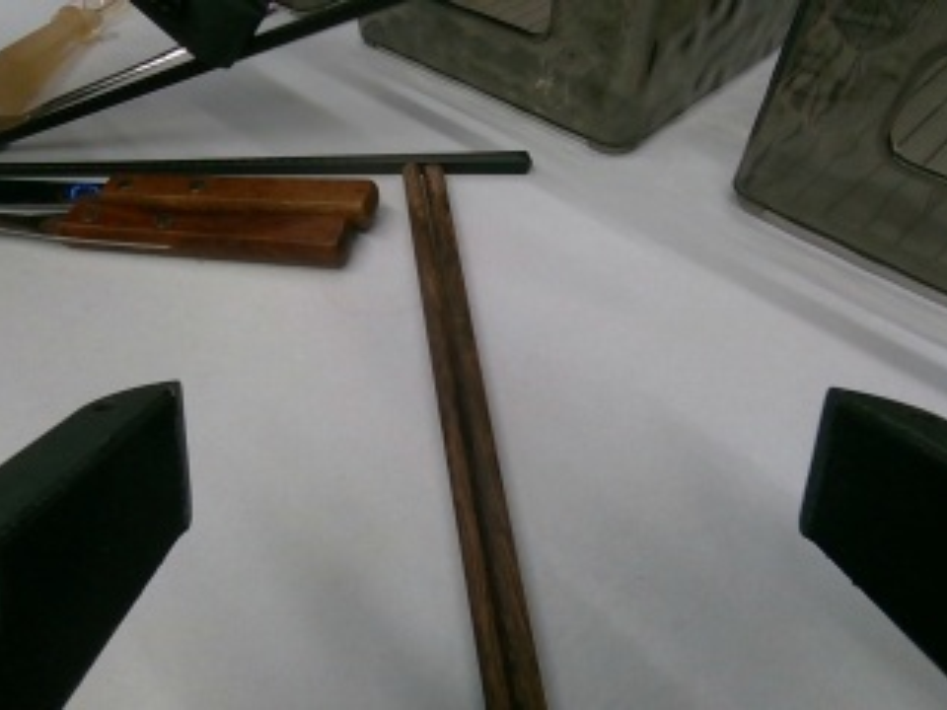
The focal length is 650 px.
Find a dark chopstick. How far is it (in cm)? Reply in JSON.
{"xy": [483, 525], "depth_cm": 14.2}
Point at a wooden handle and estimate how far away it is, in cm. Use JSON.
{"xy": [187, 193], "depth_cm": 21.3}
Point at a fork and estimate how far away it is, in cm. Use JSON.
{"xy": [131, 217], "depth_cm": 21.1}
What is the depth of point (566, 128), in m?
0.238
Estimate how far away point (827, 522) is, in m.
0.086
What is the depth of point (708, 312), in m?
0.180
